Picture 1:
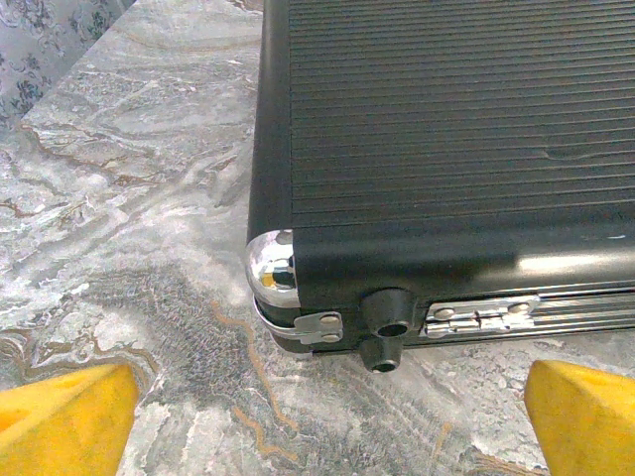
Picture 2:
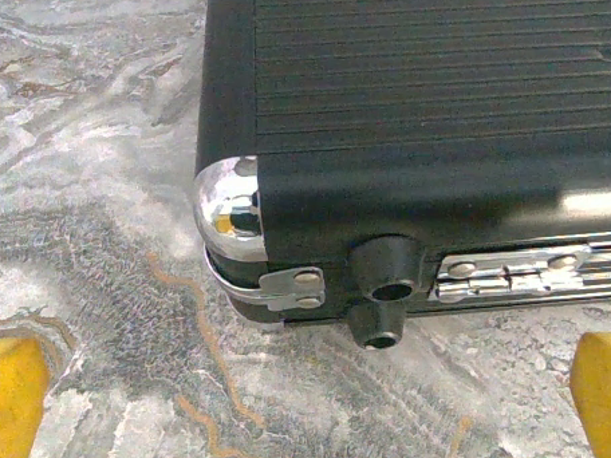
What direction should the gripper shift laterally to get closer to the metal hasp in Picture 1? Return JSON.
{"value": "right"}
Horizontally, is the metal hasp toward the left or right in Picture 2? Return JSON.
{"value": "right"}
